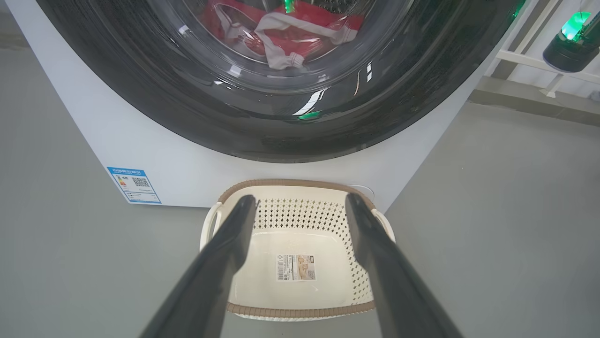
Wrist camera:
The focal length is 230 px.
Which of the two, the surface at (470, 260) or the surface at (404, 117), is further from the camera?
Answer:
surface at (470, 260)
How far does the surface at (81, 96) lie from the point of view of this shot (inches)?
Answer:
12.5
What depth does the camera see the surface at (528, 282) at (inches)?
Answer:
20.1
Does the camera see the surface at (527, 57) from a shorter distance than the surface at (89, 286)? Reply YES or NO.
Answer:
NO
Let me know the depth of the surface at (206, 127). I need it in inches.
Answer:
12.3
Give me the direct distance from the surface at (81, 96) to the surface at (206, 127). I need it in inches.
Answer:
7.5
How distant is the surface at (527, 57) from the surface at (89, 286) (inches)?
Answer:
74.9
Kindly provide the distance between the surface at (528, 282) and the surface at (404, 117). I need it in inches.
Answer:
22.3
